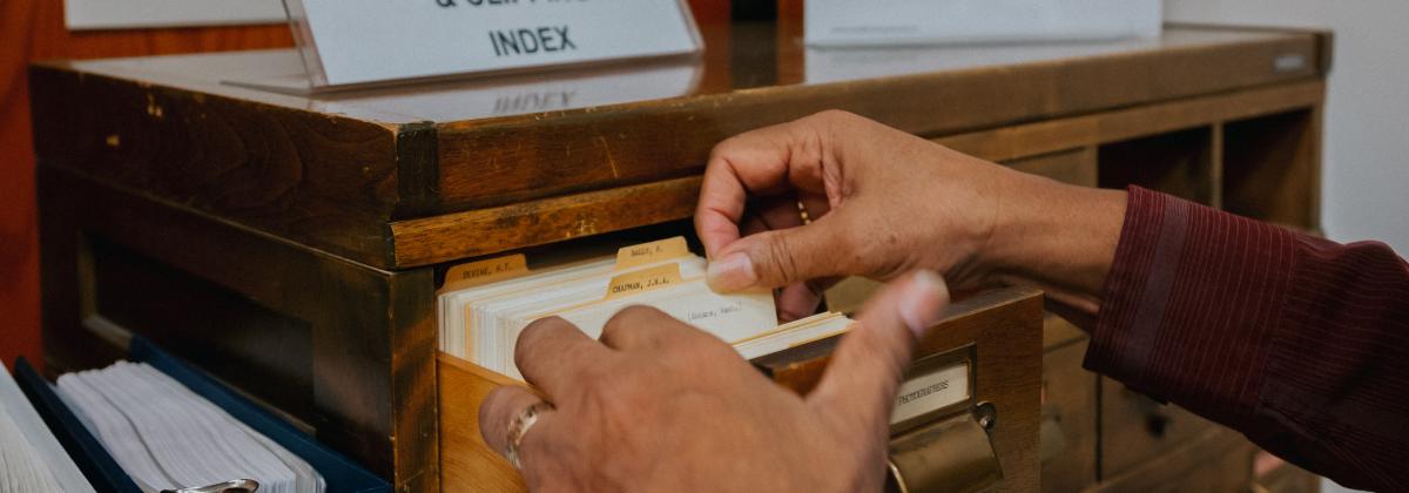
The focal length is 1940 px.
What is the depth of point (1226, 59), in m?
0.938
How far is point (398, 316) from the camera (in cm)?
60.4
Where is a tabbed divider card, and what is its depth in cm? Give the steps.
Position in the image: (608, 294)
Opposite edges: (439, 304), (845, 318)
Size in the image = sqrt((845 - 439)**2 + (318 - 304)**2) = 406 px
True size ~ 13.0 cm
Distance from the camera = focal length * true size / size in the image = 1940 * 13.0 / 406 = 62.1 cm
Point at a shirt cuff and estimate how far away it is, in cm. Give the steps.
Position in the image: (1192, 304)
Opposite edges: (1190, 409), (1192, 203)
Size in the image = sqrt((1192 - 1190)**2 + (409 - 203)**2) = 206 px
True size ~ 7.6 cm
Distance from the camera = focal length * true size / size in the image = 1940 * 7.6 / 206 = 71.6 cm
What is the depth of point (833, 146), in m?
0.678
